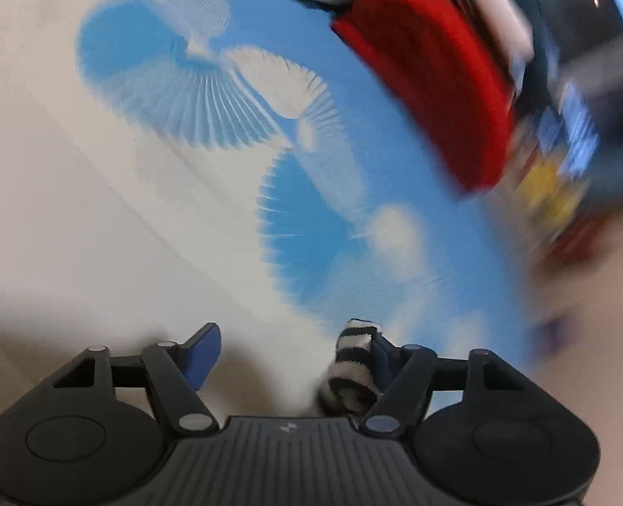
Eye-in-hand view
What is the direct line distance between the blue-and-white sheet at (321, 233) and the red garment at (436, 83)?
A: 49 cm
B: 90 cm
A: 49 cm
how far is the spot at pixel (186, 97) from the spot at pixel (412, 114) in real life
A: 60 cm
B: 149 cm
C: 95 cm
A: 60 cm
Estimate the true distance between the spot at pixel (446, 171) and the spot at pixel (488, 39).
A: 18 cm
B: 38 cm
B: 38 cm
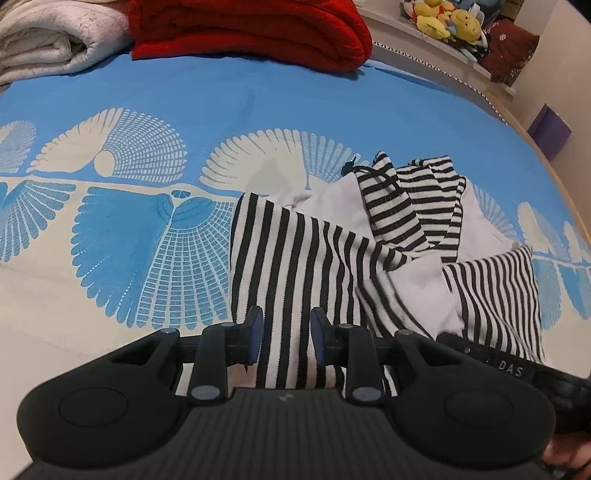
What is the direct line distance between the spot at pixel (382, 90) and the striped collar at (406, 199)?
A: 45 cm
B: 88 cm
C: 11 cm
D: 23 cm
A: 45 cm
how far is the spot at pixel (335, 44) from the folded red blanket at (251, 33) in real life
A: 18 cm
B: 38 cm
A: 18 cm
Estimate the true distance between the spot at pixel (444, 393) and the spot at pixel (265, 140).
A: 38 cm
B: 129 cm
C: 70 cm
A: 38 cm
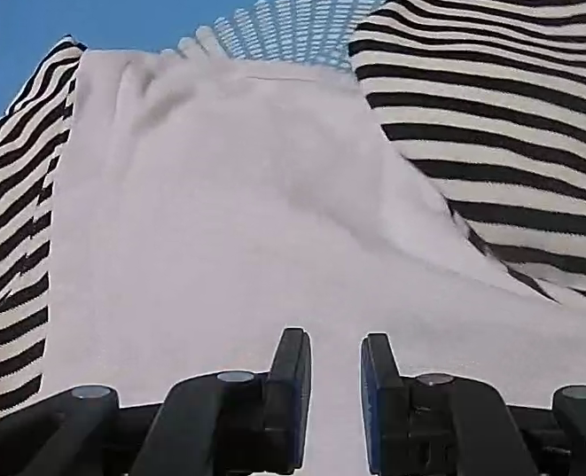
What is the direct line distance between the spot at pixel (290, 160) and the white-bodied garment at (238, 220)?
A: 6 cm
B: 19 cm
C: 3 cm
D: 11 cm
C: 3 cm
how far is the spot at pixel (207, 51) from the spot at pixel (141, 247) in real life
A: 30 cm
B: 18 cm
B: 18 cm
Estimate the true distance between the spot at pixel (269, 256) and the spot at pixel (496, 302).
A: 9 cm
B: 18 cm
A: 9 cm
